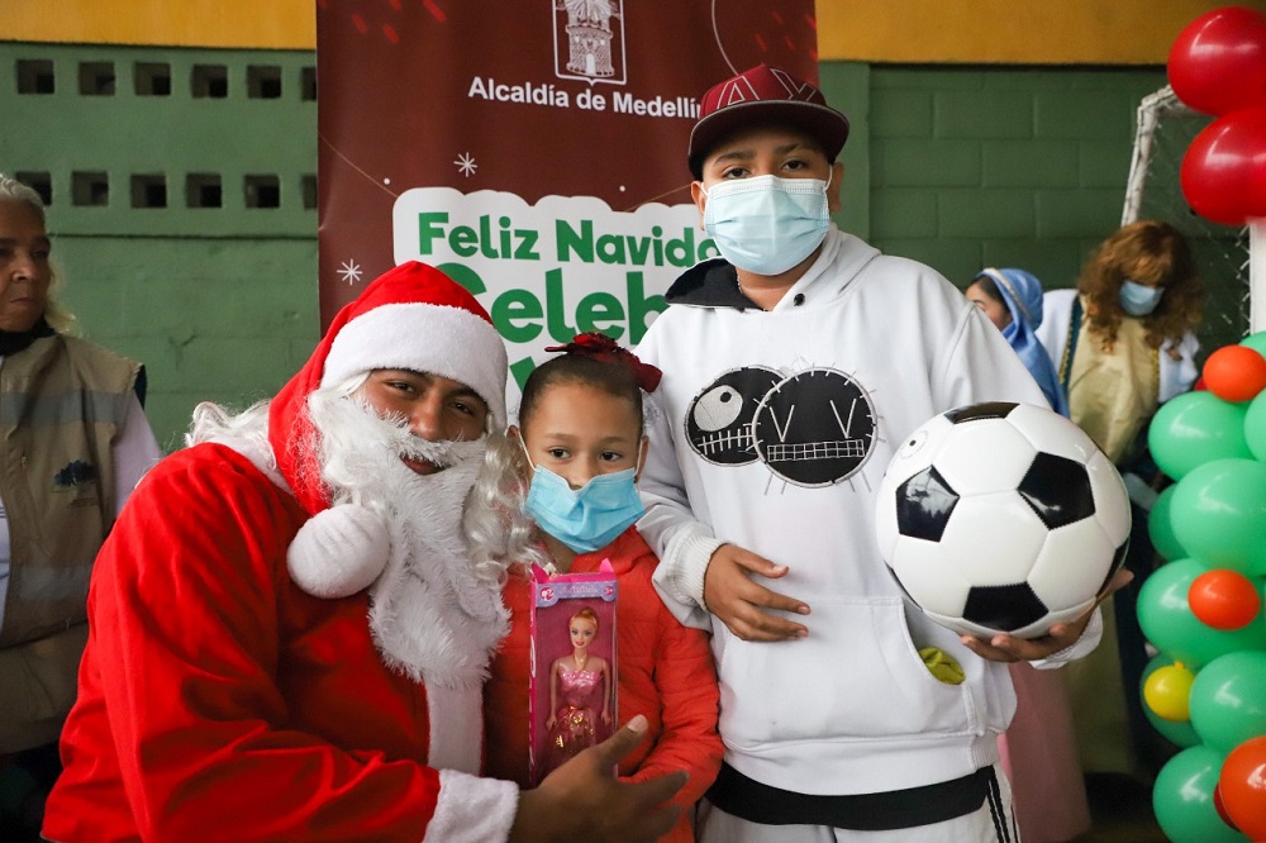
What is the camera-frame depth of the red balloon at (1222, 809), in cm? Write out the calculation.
Opposite edges: (1215, 788), (1233, 830)
Actual span across the line of sight ~ 11.6 cm
Apparent span = sqrt((1233 - 1215)**2 + (830 - 788)**2) = 46 px
Focal length ~ 970 px
Depth = focal length * actual span / apparent span = 970 * 11.6 / 46 = 244.6 cm
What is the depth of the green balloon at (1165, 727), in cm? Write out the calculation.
Opposite edges: (1158, 656), (1181, 748)
Actual span across the line of sight ~ 28.3 cm
Apparent span = sqrt((1181 - 1158)**2 + (748 - 656)**2) = 95 px
Depth = focal length * actual span / apparent span = 970 * 28.3 / 95 = 289.0 cm
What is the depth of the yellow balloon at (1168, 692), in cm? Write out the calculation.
Opposite edges: (1174, 662), (1174, 722)
Actual span across the line of sight ~ 17.2 cm
Apparent span = 722 - 662 = 60 px
Depth = focal length * actual span / apparent span = 970 * 17.2 / 60 = 278.1 cm
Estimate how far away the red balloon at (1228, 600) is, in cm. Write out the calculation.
Opposite edges: (1187, 598), (1260, 598)
Actual span across the line of sight ~ 18.6 cm
Apparent span = 1260 - 1187 = 73 px
Depth = focal length * actual span / apparent span = 970 * 18.6 / 73 = 247.2 cm
